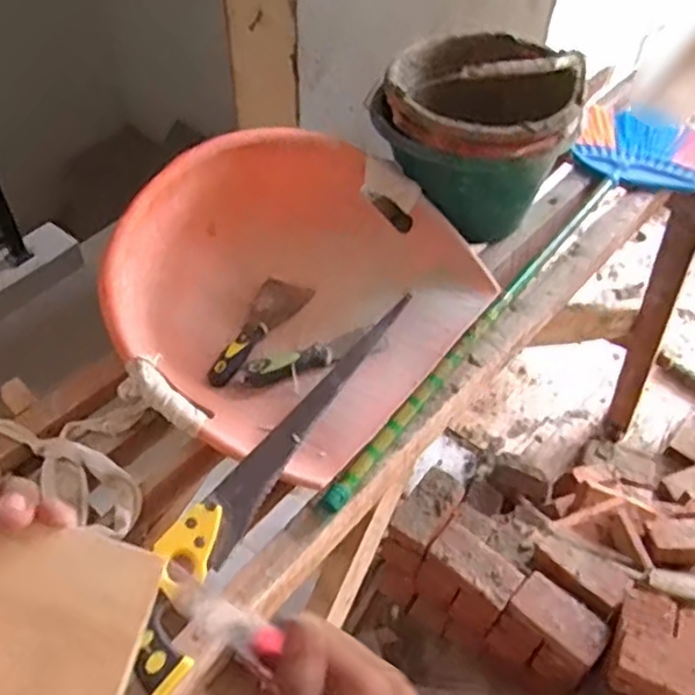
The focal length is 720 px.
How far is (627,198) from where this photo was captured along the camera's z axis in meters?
1.082

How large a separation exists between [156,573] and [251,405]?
54.6cm

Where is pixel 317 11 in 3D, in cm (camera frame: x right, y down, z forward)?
(-4.3, -49.1, 104.9)

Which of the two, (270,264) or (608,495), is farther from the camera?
(608,495)

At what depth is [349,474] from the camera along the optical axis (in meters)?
0.769

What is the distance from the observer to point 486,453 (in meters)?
1.753

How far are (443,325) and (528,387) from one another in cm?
105.6

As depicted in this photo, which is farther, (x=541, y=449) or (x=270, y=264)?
(x=541, y=449)

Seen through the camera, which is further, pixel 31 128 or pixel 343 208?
pixel 31 128

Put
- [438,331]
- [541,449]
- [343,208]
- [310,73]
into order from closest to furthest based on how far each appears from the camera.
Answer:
1. [438,331]
2. [343,208]
3. [310,73]
4. [541,449]

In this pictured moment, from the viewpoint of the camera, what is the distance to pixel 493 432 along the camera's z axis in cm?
178.0

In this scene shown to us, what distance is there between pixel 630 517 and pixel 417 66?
37.25 inches

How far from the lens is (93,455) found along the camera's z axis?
0.794m

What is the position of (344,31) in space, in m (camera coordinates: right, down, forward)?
(-0.005, -0.489, 1.115)

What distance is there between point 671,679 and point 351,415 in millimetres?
675

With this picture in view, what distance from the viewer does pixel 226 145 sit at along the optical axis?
0.908m

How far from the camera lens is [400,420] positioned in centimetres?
81.3

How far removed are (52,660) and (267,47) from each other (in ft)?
3.230

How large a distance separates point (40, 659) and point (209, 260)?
75.4 centimetres

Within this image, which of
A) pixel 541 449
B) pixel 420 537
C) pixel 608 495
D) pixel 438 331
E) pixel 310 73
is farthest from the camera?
pixel 541 449

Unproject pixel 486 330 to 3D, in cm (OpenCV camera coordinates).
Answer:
(17.4, -2.1, 89.9)

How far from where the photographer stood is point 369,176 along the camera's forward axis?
961 mm

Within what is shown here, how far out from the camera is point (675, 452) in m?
1.734
